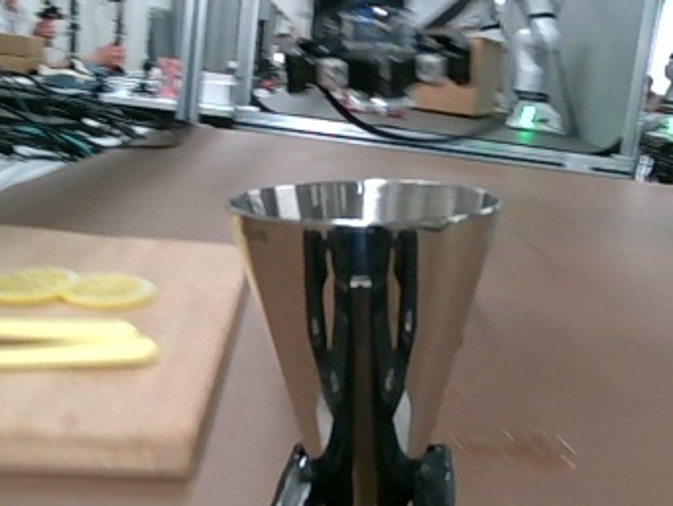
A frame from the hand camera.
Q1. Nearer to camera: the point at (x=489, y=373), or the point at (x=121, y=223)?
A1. The point at (x=489, y=373).

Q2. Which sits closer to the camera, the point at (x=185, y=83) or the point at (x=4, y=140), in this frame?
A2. The point at (x=4, y=140).

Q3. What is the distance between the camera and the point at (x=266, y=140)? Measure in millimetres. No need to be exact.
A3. 1551 millimetres.

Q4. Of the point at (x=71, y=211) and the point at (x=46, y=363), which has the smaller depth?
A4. The point at (x=46, y=363).

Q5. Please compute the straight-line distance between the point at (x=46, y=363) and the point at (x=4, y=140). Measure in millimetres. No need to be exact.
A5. 804 millimetres.

